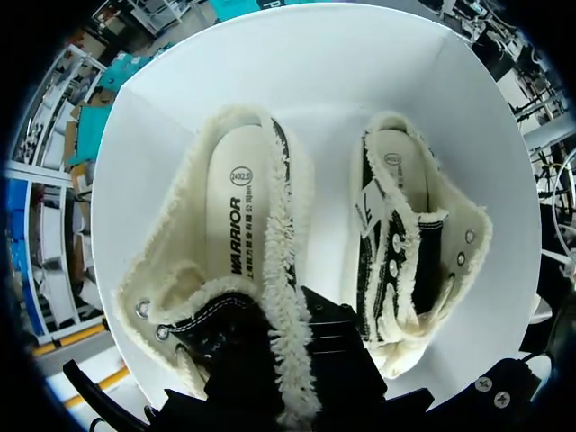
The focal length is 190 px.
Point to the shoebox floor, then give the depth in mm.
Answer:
(297,64), 125 mm

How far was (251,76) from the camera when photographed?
0.134 meters

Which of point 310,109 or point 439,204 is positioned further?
point 310,109

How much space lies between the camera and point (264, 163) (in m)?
0.108

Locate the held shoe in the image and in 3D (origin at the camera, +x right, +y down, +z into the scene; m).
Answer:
[236,236], at (-0.034, 0.009, 0.109)

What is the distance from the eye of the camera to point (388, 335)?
0.114 meters

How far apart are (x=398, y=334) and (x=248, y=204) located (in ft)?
0.453

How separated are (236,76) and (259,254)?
0.155m

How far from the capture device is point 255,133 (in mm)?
109

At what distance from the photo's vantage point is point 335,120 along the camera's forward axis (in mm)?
195

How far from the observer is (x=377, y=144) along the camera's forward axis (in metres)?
0.153

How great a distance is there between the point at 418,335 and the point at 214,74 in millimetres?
268

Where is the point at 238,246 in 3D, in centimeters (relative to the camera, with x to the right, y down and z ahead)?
(-3.2, 1.5, 10.9)

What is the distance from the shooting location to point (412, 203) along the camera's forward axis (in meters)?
0.154

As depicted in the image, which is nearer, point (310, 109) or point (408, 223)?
point (408, 223)

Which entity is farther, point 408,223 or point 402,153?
point 402,153

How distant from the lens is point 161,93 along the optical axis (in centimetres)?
11.6

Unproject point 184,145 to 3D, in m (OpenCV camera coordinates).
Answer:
(-0.134, -0.093, 0.191)

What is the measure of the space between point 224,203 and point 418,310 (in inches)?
6.06
